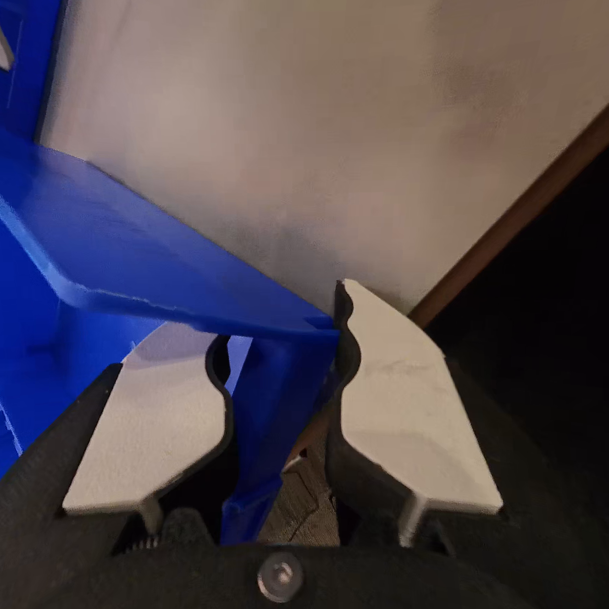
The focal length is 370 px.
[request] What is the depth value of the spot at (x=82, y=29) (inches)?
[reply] 11.2 in
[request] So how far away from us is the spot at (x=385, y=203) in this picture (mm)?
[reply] 136 mm
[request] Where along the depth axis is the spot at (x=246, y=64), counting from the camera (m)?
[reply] 0.178 m
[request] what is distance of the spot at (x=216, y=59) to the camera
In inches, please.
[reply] 7.5 in
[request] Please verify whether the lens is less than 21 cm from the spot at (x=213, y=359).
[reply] Yes
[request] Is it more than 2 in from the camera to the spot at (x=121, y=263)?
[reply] Yes
